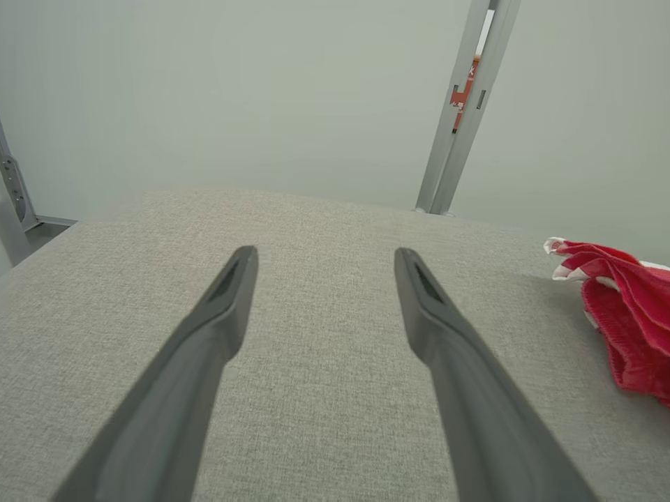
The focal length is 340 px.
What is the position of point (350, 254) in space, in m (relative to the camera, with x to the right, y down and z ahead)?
(0.016, 0.003, 0.341)

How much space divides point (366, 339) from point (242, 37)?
0.616 metres

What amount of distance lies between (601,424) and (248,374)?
8.99 inches

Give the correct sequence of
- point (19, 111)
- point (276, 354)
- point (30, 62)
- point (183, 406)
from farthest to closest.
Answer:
point (19, 111)
point (30, 62)
point (276, 354)
point (183, 406)

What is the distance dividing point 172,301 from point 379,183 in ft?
1.883

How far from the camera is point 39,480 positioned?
157 mm

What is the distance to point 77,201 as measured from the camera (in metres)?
0.820

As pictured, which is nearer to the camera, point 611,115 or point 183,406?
point 183,406

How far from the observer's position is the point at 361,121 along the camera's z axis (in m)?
0.683

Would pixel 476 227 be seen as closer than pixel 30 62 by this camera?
Yes

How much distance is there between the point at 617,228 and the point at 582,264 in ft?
2.198

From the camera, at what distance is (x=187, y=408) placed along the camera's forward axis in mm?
62

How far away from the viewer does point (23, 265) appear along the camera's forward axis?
0.301 m

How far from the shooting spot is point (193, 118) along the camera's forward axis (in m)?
0.695

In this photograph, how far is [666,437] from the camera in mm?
220

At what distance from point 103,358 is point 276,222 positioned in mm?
215

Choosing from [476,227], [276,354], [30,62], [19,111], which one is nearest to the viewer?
[276,354]

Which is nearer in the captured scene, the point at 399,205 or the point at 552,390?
the point at 552,390

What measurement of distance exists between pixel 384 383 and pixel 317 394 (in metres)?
0.045

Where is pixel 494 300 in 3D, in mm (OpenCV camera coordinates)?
(142, 43, 310)

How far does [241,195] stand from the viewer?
450 millimetres

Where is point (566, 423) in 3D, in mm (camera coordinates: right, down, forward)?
(146, 109, 220)

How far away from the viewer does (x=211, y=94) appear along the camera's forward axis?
66.6 cm
